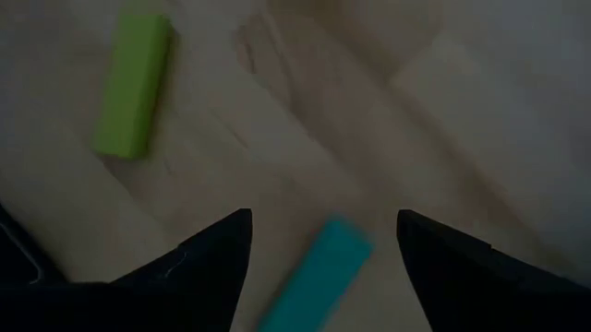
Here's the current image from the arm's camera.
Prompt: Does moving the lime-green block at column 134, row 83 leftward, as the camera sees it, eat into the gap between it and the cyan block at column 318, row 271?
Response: no

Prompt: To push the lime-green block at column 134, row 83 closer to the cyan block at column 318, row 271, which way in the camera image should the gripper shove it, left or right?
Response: right

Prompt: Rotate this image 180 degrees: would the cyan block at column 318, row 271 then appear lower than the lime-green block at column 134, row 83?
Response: no

